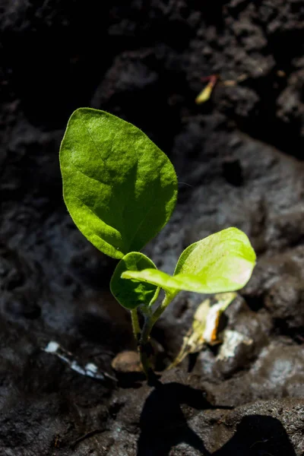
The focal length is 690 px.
For my lab report, what is the width of the plant stem @ (146, 337)? (in m)
-> 0.002 m
What's the overall length of the plant stem @ (146, 337)? (in m)
-> 0.025 m
How far away does the plant stem @ (146, 337) sit from the point where this was shot?
[A] 0.195 m
[B] 0.284 m
[C] 0.133 m
-> A
How far is the plant stem @ (146, 337) away from the seedling @ (135, 215)?
[A] 0.035 m
[B] 0.056 m
-> A
